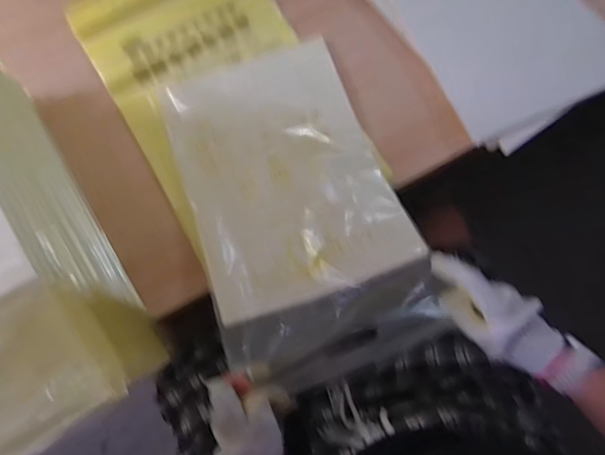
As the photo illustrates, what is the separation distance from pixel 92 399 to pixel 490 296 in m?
0.374

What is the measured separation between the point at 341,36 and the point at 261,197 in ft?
1.020

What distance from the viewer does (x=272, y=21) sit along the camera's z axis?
2.238 ft

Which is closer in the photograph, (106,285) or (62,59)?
(106,285)

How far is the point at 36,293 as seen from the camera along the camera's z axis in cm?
30.5

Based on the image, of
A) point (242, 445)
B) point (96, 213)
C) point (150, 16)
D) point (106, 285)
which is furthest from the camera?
point (150, 16)

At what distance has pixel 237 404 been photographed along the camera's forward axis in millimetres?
436

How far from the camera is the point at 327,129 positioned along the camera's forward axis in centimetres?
62.1

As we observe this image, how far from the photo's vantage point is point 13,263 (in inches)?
12.12

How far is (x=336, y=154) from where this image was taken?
59.2cm

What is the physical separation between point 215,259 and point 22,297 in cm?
25.6

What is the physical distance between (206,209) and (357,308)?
9.03 inches

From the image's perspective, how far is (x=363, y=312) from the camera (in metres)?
0.495

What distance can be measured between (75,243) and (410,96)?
0.495 m

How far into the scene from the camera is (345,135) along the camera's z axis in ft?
2.034

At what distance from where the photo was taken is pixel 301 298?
1.640 ft

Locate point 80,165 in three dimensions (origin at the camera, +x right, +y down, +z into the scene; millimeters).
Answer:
(-307, -86, 611)

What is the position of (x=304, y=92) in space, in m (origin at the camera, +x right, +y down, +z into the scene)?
(0.002, -0.193, 0.633)

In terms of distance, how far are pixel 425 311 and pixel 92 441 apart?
1222 mm

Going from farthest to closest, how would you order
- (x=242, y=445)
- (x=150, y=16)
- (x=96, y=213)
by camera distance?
(x=150, y=16) > (x=96, y=213) > (x=242, y=445)

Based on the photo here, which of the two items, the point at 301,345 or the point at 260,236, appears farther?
the point at 260,236

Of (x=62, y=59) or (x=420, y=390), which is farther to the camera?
(x=62, y=59)

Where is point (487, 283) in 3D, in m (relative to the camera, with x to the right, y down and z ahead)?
(0.190, 0.058, 0.456)
